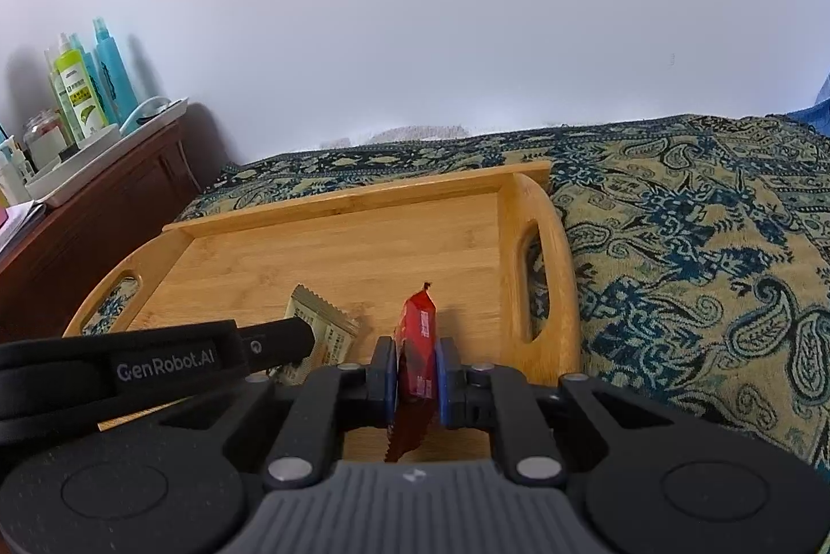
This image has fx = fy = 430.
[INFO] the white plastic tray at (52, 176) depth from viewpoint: 37.0 centimeters
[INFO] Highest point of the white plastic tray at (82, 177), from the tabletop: 11.3 centimeters
